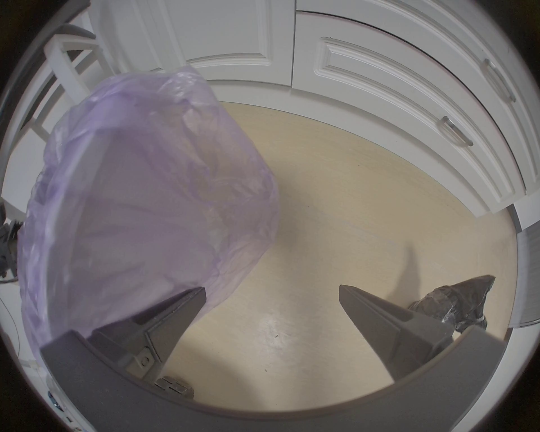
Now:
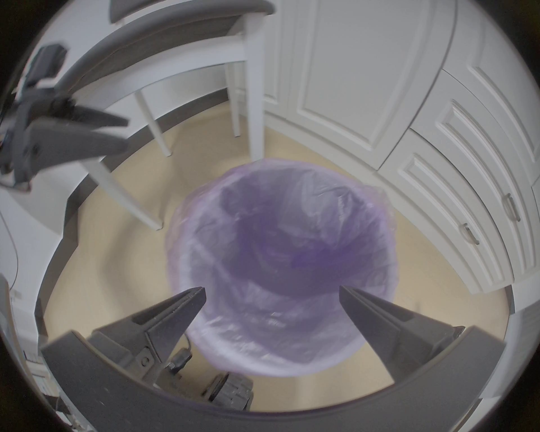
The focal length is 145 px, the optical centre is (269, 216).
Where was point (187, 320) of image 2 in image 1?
on the gripper
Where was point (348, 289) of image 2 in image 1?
on the gripper
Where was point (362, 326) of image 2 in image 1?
on the gripper
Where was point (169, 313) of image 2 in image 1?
on the gripper
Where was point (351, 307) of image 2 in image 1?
on the gripper
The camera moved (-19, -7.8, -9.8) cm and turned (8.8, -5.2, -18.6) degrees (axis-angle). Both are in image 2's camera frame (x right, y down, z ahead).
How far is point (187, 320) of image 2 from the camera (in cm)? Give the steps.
Match in image 1: it moves with the camera, so can't triangulate
Estimated depth ≈ 6.6 cm
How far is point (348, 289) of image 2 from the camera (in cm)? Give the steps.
Match in image 1: it moves with the camera, so can't triangulate
Estimated depth ≈ 8.2 cm
